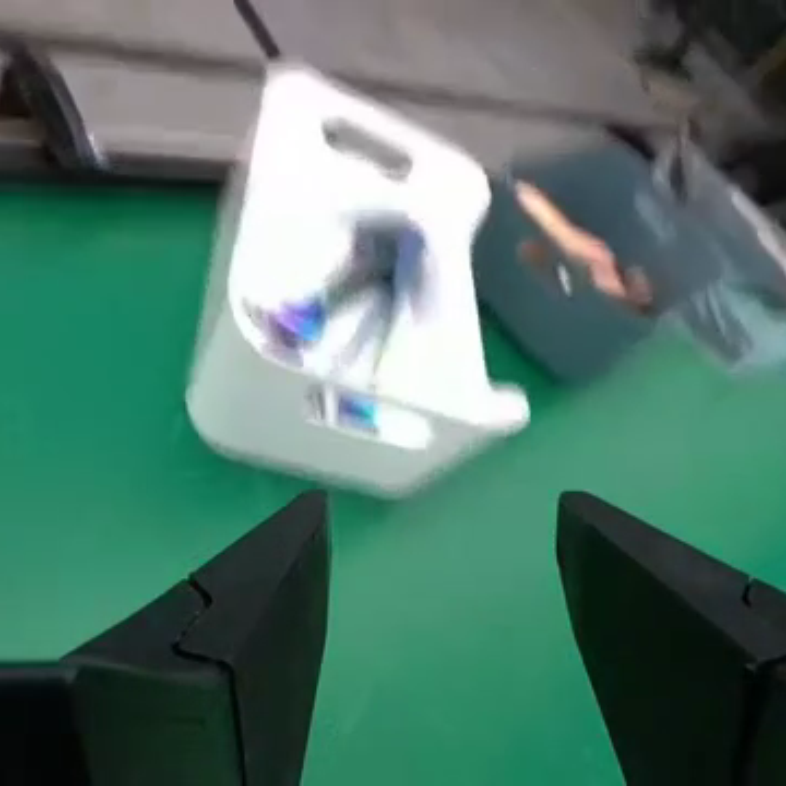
Left of the end effector or right of it, where's the white bin near <258, 396>?
1) left
2) right

1

Along the gripper's forward direction, how far do the fingertips have left to the white bin near <258, 396>?
1) 6.0 centimeters
2) 10.0 centimeters
3) 27.4 centimeters
4) 16.5 centimeters

4

